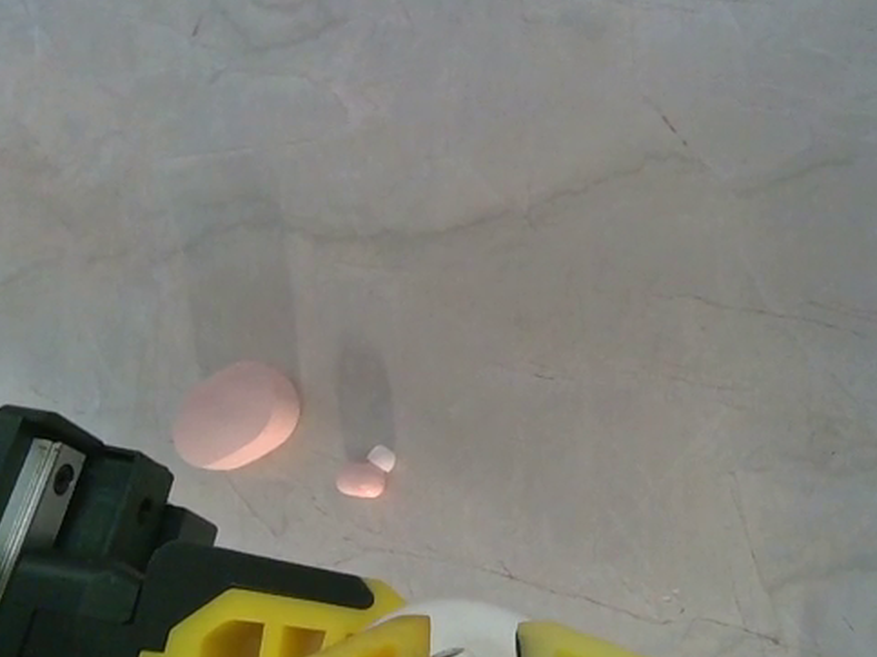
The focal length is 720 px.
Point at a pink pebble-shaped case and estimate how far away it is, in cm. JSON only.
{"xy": [236, 414], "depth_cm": 31.6}
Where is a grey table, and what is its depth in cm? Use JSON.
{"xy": [710, 224], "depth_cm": 27.6}
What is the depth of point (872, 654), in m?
0.228
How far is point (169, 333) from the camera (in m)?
0.375
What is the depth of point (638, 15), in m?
0.307
